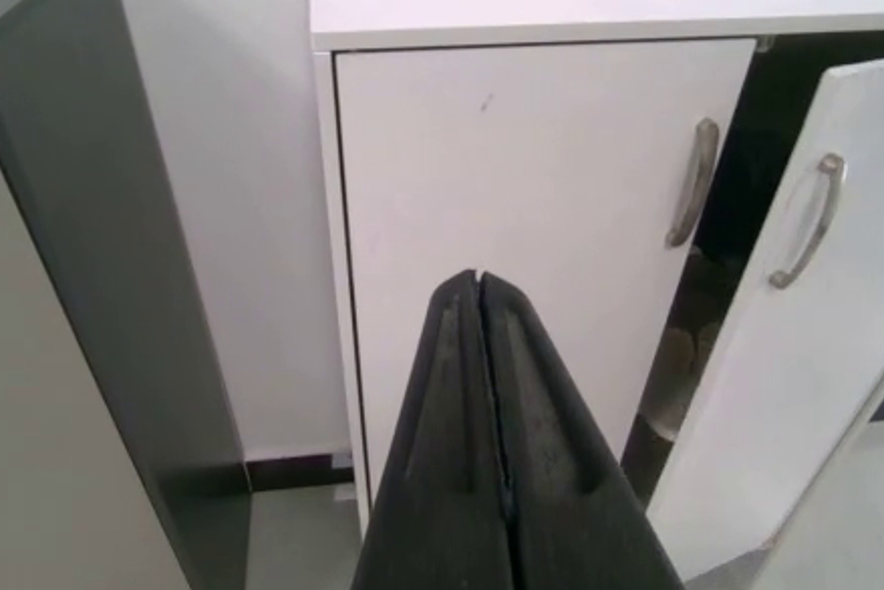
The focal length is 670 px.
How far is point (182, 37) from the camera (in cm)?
58.1
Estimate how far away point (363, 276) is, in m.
0.43
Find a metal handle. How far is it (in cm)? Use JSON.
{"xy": [705, 131], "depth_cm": 39.5}
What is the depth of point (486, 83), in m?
0.36
